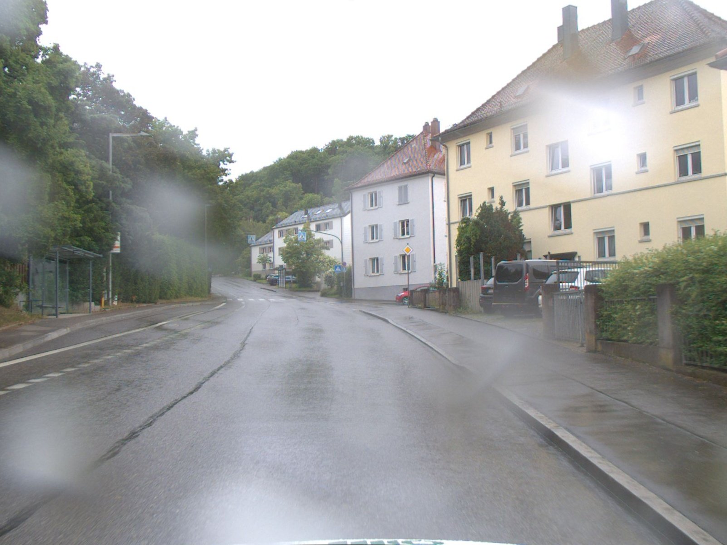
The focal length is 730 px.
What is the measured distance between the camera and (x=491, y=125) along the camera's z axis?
38351mm

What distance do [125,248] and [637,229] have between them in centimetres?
2406

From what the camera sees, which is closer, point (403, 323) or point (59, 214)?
point (59, 214)

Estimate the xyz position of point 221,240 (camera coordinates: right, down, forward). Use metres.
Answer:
(-13.18, -2.84, 68.08)

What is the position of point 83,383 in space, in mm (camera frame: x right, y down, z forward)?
(-4133, 1556, 10762)

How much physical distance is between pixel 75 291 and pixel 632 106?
25247 mm

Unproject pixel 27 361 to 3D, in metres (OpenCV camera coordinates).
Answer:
(-6.28, 1.59, 13.63)

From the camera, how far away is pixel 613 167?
3366 cm

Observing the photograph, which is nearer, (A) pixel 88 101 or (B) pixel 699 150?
(B) pixel 699 150

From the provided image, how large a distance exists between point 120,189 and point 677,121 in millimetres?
24640

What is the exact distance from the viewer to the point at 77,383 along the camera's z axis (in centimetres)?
1061

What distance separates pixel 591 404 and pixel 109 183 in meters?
28.8

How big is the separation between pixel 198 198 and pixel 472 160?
1260 inches

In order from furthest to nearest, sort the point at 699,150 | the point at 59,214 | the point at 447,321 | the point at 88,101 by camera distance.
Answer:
1. the point at 88,101
2. the point at 699,150
3. the point at 447,321
4. the point at 59,214

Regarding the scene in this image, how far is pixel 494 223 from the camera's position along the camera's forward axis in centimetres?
3315

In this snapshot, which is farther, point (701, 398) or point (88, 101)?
point (88, 101)

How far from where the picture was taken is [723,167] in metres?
28.2

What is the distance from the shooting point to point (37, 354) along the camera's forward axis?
14.9 metres

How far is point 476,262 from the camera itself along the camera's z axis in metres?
33.2

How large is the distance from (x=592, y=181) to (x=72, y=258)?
23051 millimetres

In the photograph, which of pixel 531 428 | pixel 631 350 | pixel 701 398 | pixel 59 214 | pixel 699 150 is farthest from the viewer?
pixel 699 150

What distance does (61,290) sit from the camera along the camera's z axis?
3023 centimetres

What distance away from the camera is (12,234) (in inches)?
699
